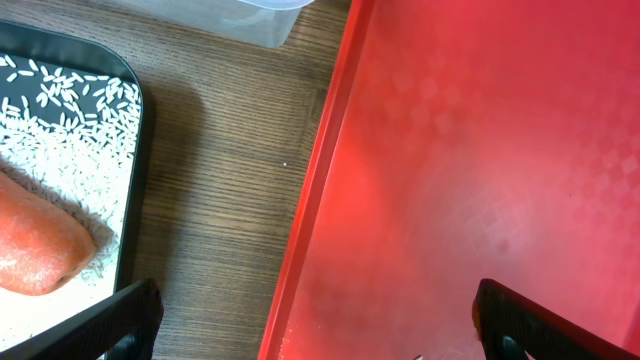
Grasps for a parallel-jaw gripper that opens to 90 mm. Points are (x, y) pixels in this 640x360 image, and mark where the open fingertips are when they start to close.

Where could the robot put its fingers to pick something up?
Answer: [[110, 196], [162, 204]]

